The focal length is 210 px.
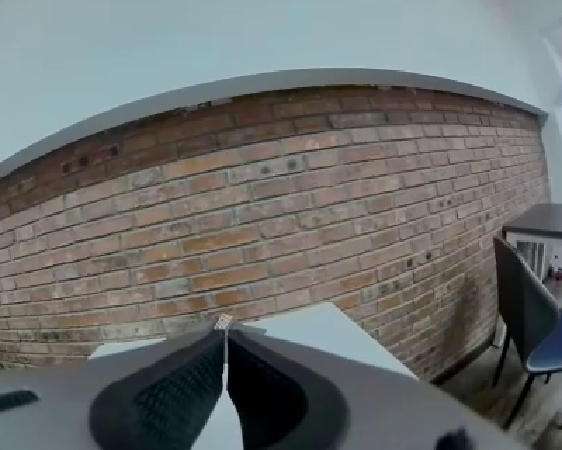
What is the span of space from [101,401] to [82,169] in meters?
0.771

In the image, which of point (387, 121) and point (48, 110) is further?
point (387, 121)

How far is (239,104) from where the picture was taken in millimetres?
603

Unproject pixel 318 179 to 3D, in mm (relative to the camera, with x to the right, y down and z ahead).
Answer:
(119, -143, 678)

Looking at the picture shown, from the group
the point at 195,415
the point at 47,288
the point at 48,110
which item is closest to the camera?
the point at 195,415

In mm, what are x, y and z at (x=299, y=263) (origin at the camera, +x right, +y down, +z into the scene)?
(61, 121, 674)

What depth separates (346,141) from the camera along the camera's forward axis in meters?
0.700

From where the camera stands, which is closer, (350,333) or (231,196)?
(350,333)

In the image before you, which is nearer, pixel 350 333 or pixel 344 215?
pixel 350 333

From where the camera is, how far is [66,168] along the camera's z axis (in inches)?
18.16

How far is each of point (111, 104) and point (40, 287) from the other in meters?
0.714

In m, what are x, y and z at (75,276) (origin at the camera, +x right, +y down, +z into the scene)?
(-0.671, 0.178, 0.484)

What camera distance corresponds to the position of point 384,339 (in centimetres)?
78.5

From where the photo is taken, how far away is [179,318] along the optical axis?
0.583m

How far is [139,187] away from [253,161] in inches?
14.11

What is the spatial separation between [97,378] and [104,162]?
28.20 inches

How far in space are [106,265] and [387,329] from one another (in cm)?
104.5

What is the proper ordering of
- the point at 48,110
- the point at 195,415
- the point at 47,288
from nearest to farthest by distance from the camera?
the point at 195,415 < the point at 48,110 < the point at 47,288

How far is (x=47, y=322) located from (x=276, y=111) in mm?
1144

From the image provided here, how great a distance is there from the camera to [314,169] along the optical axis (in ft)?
2.210

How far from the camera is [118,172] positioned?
0.516 m

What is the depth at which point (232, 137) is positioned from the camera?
603 millimetres

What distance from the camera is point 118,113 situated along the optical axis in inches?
16.25
